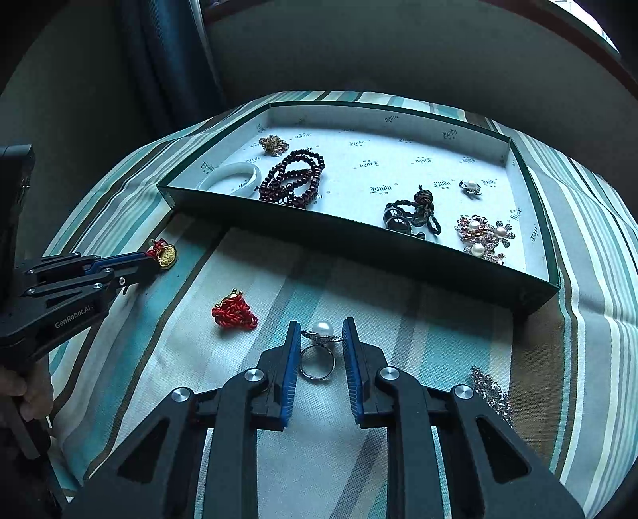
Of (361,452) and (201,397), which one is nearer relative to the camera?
(201,397)

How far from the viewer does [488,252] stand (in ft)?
0.437

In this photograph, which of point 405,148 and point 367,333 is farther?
point 405,148

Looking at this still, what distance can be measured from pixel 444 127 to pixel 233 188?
24.3cm

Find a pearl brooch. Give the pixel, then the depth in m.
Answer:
[483,236], 0.139 m

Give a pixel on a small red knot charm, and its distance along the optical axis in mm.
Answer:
(234,311), 131 mm

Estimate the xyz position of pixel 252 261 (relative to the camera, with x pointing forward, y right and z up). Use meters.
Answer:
(0.165, -0.049, 0.004)

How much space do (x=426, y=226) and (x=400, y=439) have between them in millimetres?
149

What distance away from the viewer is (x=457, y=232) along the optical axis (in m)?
0.160

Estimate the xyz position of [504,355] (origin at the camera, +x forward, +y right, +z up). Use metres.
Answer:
(0.105, 0.105, -0.051)

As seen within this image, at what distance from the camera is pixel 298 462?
0.295 feet

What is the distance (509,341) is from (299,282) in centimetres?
13.7

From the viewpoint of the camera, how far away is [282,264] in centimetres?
16.1

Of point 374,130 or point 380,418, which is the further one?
point 374,130

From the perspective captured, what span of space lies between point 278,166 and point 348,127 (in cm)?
13.5

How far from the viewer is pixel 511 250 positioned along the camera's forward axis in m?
0.144

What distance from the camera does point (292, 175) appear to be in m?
0.214

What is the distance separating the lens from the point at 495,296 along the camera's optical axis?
0.392 feet

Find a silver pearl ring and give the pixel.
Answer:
[316, 359]

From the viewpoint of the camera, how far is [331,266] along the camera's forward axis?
155 mm

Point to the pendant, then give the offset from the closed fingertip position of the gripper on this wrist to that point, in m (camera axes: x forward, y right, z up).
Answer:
(166, 255), offset (0.041, -0.127, 0.046)
